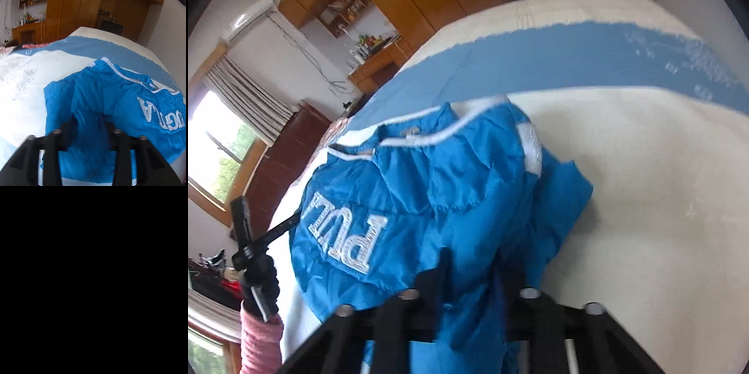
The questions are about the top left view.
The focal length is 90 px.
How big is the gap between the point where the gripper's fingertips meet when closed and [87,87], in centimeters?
5.6

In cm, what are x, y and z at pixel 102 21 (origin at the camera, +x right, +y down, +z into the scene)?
(21.6, -137.3, 124.2)

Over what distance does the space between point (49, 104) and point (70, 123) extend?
0.210ft

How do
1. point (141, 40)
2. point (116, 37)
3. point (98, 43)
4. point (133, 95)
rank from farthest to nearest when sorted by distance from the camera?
point (141, 40) > point (116, 37) > point (98, 43) > point (133, 95)

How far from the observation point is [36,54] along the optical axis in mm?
276

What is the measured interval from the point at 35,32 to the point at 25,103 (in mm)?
2259

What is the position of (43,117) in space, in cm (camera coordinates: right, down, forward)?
(-10.2, 5.2, 15.6)

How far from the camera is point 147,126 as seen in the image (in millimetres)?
156

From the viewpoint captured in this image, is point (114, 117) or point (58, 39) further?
point (58, 39)

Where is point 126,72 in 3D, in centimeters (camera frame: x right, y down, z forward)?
(10.5, -6.5, 25.7)

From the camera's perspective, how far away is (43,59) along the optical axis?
26.0 cm

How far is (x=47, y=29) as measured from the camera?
1.38 meters

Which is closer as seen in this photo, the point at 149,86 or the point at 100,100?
the point at 100,100

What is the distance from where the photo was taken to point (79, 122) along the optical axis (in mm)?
114

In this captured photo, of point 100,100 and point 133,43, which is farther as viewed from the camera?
point 133,43

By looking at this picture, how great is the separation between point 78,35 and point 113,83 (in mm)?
492

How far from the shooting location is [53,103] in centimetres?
12.9

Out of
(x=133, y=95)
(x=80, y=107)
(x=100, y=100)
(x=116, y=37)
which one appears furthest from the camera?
(x=116, y=37)

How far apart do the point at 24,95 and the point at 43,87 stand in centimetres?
5.7

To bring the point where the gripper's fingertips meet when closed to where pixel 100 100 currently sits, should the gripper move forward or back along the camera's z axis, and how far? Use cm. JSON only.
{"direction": "forward", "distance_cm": 3.1}

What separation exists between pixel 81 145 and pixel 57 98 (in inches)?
3.27

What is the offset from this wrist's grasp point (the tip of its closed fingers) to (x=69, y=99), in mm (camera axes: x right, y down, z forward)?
(-30, -25, 10)

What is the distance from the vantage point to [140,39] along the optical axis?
180.7cm

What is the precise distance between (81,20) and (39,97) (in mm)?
1870

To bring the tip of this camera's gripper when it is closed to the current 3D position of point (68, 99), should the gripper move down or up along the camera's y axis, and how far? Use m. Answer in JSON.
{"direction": "up", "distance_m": 0.026}

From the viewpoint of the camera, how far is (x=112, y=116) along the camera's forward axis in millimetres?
151

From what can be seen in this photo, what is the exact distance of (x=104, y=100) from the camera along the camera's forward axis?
0.16 metres
